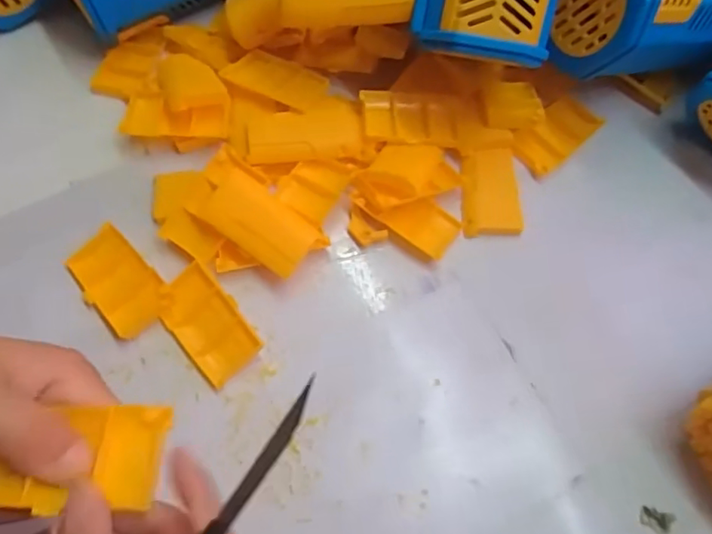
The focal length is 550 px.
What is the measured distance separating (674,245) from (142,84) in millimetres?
366

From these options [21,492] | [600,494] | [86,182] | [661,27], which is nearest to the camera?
[21,492]

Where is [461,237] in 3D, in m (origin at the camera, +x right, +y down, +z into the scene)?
(0.065, -0.018, 0.339)

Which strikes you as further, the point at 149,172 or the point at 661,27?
the point at 149,172

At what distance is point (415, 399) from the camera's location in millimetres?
293

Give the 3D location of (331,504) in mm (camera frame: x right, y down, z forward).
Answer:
(-12, 116, 268)

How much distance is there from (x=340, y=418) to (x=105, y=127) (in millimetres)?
248

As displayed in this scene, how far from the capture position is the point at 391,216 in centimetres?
33.6

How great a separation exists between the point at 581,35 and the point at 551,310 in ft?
0.547

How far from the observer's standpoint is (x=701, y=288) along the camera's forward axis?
33.1 cm

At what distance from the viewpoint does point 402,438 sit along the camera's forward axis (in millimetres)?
284

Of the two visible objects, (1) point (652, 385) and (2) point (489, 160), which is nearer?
(1) point (652, 385)

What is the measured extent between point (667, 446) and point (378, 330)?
0.532 feet

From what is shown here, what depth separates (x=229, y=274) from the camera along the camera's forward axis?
12.57 inches

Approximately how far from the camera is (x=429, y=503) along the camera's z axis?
0.271 metres

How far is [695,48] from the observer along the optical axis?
339 mm

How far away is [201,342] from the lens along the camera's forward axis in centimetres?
29.8

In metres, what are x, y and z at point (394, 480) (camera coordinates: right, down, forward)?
(0.019, 0.107, 0.275)

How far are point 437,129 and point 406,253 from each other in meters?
0.085

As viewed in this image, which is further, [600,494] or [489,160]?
[489,160]

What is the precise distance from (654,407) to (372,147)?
22.1cm

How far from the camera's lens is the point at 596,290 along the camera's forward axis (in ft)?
1.077

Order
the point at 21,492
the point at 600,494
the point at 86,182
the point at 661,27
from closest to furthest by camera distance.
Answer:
the point at 21,492, the point at 600,494, the point at 661,27, the point at 86,182
